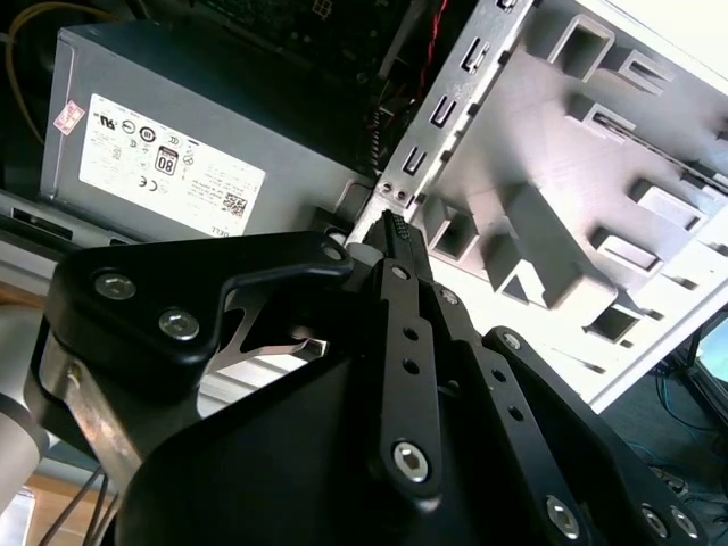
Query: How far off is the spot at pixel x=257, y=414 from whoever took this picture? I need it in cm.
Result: 7.0
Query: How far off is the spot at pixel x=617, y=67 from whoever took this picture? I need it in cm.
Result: 29.1
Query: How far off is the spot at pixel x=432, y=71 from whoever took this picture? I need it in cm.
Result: 17.2
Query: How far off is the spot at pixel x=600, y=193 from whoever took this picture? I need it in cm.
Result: 35.7
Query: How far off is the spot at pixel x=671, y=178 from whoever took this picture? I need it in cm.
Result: 34.7
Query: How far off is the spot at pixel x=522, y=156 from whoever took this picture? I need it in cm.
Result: 34.5
